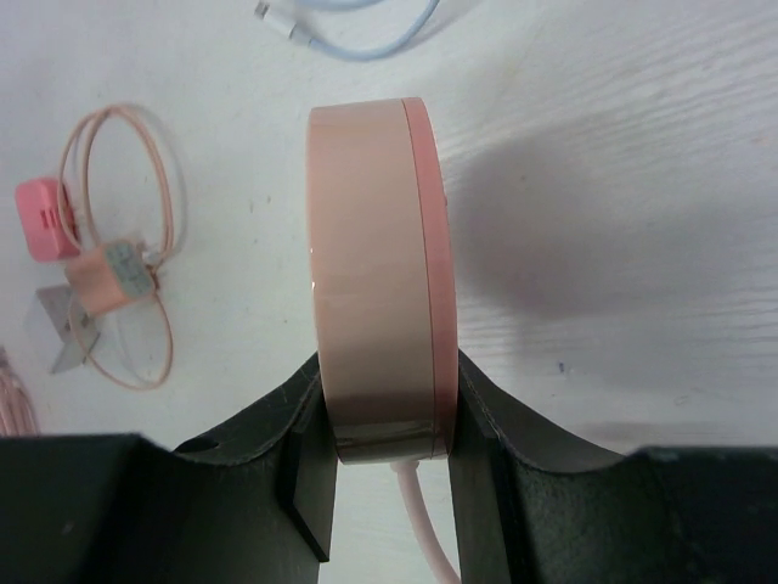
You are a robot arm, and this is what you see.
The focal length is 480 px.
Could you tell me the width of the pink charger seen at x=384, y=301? 2.7 centimeters.
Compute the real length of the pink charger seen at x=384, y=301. 8.3 centimeters.
